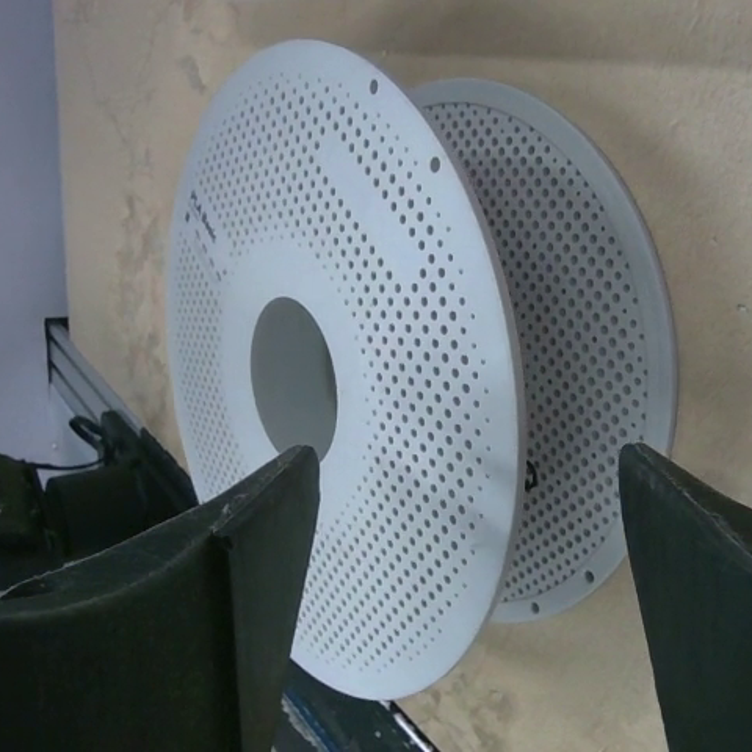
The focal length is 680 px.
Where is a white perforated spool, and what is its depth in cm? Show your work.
Pixel: (326, 220)
Edge pixels: (305, 43), (386, 698)
Span in the image = √((386 - 305)² + (698 - 43)²) = 660 px
Physical span ≈ 18.3 cm
Distance = focal length × physical span / span in the image = 680 × 18.3 / 660 = 18.9 cm
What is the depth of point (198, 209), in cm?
24.3
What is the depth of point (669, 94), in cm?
17.9
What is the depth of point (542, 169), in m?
0.212
